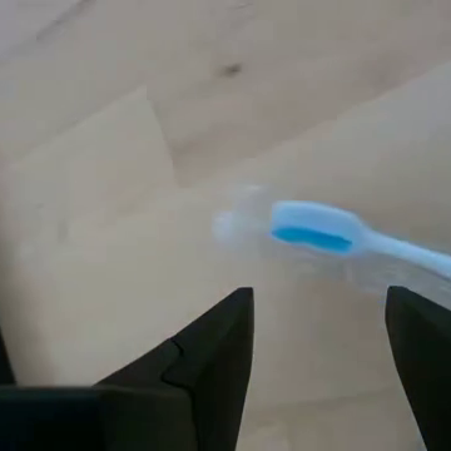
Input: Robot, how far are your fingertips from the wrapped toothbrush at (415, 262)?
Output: 4.0 cm.
